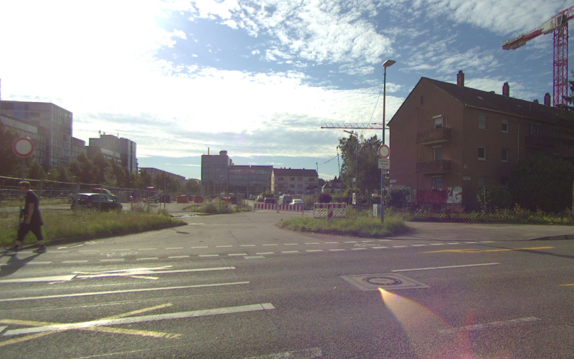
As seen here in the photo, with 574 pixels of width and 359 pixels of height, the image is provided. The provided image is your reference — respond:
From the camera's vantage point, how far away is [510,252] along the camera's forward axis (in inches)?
364

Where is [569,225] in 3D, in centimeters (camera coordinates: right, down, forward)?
(1323, 209, 1598)

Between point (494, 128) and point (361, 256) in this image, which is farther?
point (494, 128)

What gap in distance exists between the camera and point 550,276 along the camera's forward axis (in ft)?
21.3

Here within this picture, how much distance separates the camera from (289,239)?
40.4ft

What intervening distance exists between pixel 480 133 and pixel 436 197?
270 inches

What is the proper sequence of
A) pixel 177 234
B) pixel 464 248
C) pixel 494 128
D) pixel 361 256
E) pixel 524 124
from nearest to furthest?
pixel 361 256 → pixel 464 248 → pixel 177 234 → pixel 494 128 → pixel 524 124

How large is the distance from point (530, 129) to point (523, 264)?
115 ft

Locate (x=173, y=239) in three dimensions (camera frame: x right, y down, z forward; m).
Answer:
(-3.83, 1.98, 11.86)

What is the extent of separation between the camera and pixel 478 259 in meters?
8.06

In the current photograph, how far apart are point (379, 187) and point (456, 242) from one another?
160ft

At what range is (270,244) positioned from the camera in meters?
10.9

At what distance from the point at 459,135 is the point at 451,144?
1.09 metres

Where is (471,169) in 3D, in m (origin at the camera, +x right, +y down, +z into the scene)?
(16.76, -0.90, 31.37)

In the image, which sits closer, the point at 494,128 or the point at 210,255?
the point at 210,255

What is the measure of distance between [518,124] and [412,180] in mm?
11668

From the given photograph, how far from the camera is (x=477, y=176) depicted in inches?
1258

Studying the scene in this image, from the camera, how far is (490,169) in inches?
1286

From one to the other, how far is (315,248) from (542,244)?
7.17 meters

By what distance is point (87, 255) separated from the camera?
8584 millimetres

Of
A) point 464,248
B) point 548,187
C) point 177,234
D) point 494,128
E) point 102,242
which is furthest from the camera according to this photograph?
point 494,128

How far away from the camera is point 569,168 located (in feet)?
92.4

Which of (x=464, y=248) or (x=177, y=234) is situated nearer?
(x=464, y=248)
